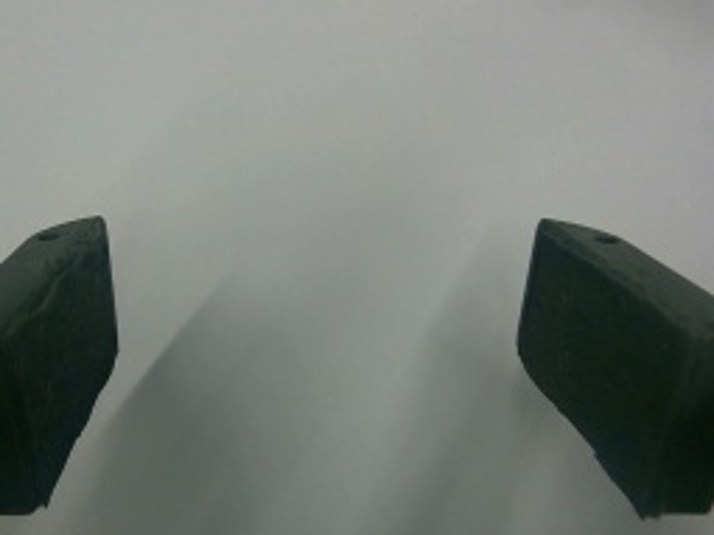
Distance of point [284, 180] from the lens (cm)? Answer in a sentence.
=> Along the camera's viewing axis, point [284, 180] is 13.0 cm out.
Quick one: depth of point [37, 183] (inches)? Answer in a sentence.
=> Point [37, 183] has a depth from the camera of 4.9 in.
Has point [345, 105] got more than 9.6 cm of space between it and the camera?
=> Yep
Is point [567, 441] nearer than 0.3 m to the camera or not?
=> Yep
